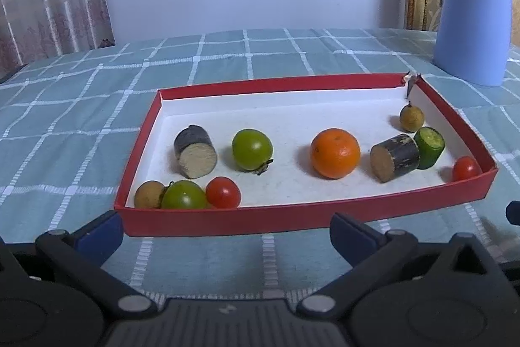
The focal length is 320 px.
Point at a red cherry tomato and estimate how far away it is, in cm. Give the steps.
Position in the image: (222, 191)
Edges: (205, 192), (240, 192)
Size in the image = 240 − 205 = 35 px
True size ≈ 2.5 cm
Depth = focal length × true size / size in the image = 320 × 2.5 / 35 = 22.9 cm
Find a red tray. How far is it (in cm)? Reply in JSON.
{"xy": [303, 207], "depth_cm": 19.7}
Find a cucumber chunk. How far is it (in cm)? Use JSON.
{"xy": [430, 148], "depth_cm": 23.7}
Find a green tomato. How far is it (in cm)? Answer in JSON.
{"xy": [185, 195], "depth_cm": 21.3}
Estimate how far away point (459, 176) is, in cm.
21.7
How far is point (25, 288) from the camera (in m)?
0.06
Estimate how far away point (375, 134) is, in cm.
30.2
